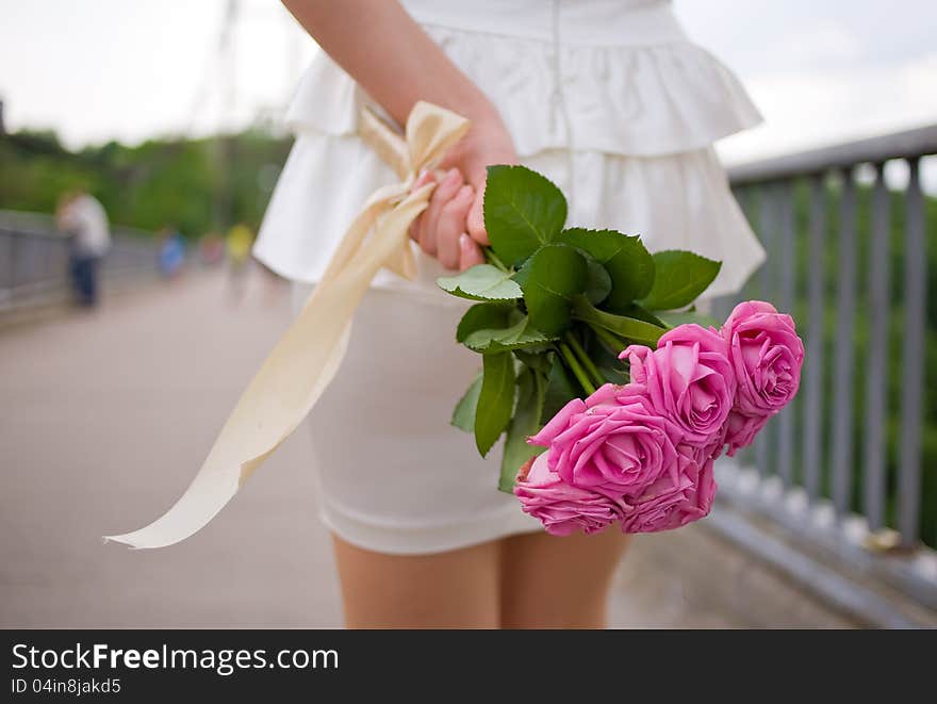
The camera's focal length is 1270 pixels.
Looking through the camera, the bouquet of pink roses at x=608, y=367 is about 1111 mm away.
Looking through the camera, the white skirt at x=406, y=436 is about 1282 mm away.
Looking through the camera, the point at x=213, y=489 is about 1152 mm away.
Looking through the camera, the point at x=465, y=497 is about 1309 mm away.
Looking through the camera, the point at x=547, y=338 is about 1079 mm away.
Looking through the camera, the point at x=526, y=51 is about 1282 mm away.
